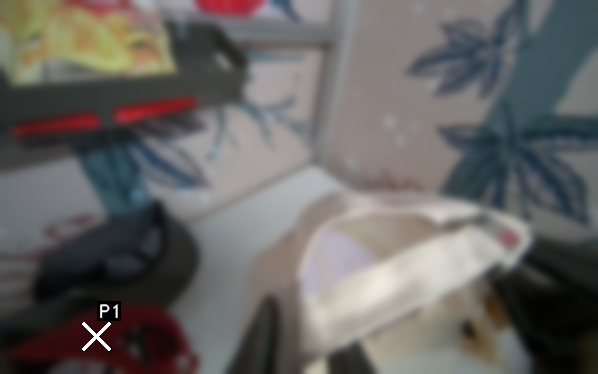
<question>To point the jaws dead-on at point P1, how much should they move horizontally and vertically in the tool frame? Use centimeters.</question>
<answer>left: 22.8; down: 16.5</answer>
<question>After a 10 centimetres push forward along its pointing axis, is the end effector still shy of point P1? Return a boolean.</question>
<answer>False</answer>
